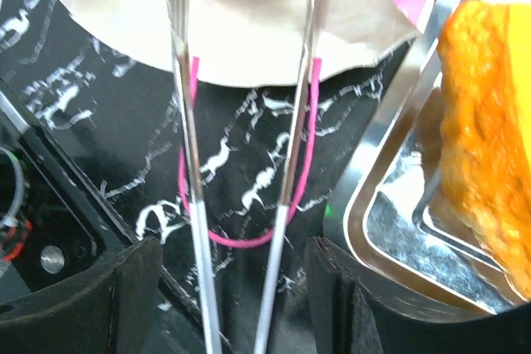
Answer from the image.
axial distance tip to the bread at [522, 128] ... 1 cm
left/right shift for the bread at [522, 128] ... Right by 10 cm
